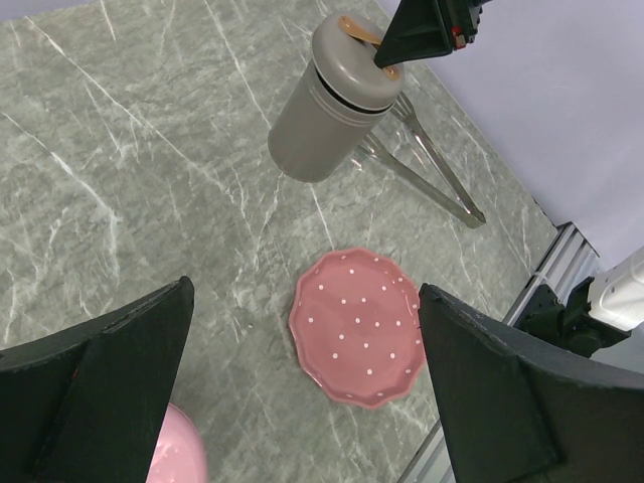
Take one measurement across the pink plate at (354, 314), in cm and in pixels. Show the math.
Physical size ~ 19.0 cm
Edge pixels: (347, 250), (364, 406)
Size in the image = sqrt((364 - 347)**2 + (406 - 250)**2) = 157 px
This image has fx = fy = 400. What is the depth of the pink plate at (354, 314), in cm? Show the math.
Distance from the camera = focal length * physical size / size in the image = 400 * 19.0 / 157 = 48.4 cm
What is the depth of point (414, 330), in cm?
53.2
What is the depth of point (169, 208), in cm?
45.6
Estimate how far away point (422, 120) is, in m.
0.701
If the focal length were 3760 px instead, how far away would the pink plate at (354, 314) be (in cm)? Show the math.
Distance from the camera = focal length * physical size / size in the image = 3760 * 19.0 / 157 = 455.0 cm
